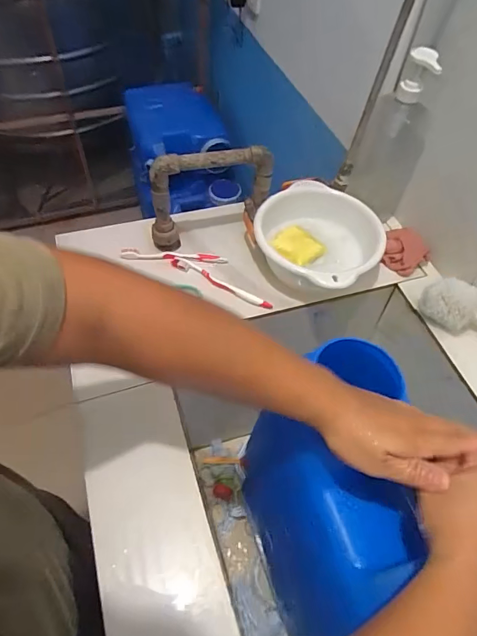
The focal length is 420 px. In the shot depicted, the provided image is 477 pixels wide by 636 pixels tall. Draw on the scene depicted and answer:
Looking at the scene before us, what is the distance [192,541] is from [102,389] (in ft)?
0.740

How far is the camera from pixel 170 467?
51.9cm

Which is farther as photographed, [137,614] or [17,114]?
[17,114]

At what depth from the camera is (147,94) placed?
159.1 centimetres

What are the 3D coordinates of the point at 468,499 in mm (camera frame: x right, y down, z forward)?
(191, 151, 348)

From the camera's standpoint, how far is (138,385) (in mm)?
575

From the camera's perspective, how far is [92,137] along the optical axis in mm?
1782

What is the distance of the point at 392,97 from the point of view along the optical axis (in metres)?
0.661

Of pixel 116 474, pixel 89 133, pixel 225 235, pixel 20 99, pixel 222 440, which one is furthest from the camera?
pixel 89 133

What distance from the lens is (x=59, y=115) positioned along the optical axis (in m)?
1.626

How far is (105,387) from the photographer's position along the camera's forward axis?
570 millimetres

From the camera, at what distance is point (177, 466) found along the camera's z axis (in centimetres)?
52.0

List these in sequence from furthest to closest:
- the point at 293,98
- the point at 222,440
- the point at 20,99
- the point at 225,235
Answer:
the point at 20,99, the point at 293,98, the point at 222,440, the point at 225,235

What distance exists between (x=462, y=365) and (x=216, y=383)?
1.447 feet

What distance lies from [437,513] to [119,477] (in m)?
0.351

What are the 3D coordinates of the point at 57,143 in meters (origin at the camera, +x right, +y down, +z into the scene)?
(-0.739, -0.714, 1.704)

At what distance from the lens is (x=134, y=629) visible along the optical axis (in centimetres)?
43.0

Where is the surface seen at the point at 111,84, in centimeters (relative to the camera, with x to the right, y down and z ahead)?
(-49.7, -91.4, 163.4)

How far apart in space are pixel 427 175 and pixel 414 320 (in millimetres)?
242

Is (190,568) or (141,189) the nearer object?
(190,568)

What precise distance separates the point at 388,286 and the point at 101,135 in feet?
4.965

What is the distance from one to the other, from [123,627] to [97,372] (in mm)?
305
